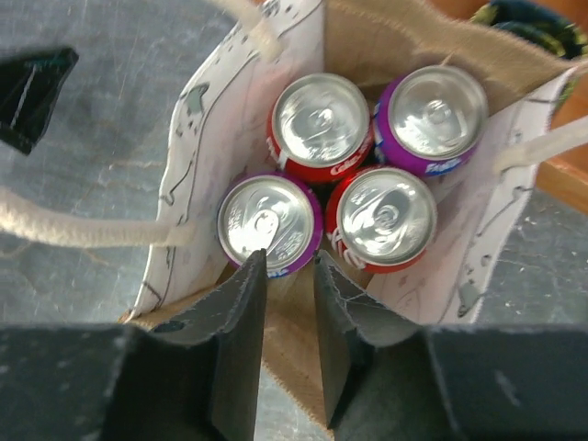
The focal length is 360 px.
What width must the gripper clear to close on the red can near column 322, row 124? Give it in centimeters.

5.8 cm

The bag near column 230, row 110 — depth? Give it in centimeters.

19.2 cm

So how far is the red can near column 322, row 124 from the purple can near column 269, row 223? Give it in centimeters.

6.3 cm

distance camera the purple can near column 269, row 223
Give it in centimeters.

20.0 cm

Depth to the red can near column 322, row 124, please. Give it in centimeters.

20.2 cm

